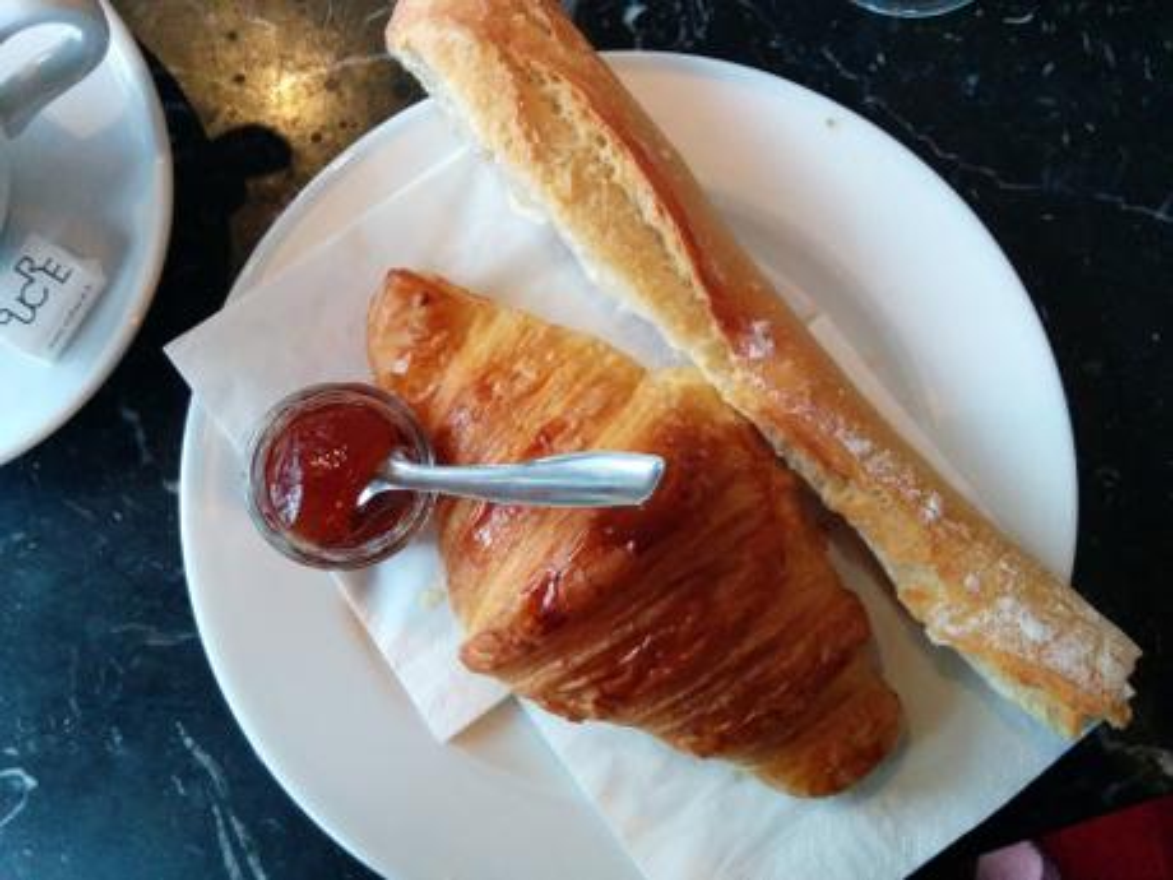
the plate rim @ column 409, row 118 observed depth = 20 inches.
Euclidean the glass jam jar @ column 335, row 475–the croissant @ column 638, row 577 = 3 inches.
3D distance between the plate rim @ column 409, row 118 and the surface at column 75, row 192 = 4 inches.
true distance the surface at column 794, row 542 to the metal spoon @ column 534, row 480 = 3 inches.
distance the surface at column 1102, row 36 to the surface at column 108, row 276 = 11 inches.
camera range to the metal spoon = 18 inches.
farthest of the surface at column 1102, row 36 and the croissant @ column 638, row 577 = The surface at column 1102, row 36.
